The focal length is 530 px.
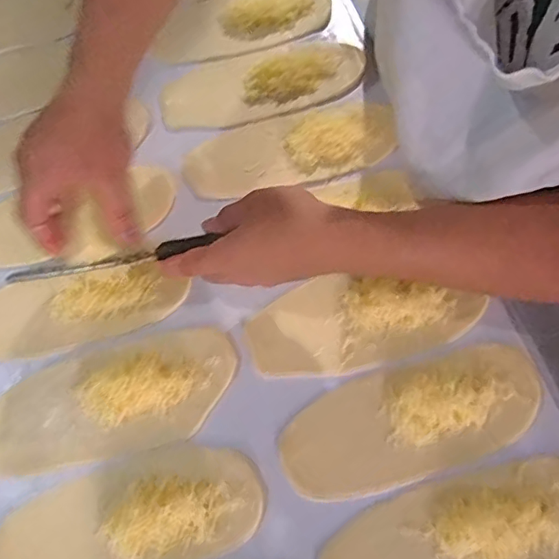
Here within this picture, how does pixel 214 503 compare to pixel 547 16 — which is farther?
pixel 214 503

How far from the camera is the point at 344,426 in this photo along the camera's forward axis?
0.45 metres

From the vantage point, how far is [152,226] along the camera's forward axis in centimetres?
53.3

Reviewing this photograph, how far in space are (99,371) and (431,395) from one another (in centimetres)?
29.0

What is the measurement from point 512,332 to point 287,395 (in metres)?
0.22

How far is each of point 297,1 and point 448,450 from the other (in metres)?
0.52

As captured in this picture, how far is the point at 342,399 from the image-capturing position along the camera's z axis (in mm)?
463

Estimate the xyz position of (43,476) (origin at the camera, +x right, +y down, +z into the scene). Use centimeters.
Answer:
(-20.1, 16.7, 45.5)

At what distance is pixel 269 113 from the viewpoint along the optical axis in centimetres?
57.3

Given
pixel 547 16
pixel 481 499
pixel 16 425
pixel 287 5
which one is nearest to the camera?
pixel 547 16

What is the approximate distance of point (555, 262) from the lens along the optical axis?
0.35 m

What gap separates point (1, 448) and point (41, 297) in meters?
0.14

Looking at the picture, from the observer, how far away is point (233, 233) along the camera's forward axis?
1.314 ft

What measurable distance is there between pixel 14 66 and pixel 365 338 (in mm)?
527

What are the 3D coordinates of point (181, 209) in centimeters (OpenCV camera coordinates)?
(-10.0, -7.2, 54.1)

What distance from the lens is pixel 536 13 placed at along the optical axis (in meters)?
0.27

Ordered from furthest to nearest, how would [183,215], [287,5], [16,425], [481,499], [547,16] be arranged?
[287,5]
[183,215]
[16,425]
[481,499]
[547,16]

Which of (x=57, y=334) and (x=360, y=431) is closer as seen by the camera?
(x=360, y=431)

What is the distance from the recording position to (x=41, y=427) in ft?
1.55

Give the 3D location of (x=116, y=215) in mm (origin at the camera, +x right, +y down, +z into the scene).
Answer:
(-131, -51, 427)

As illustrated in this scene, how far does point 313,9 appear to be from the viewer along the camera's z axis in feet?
2.01

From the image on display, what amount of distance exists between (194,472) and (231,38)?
0.47 m
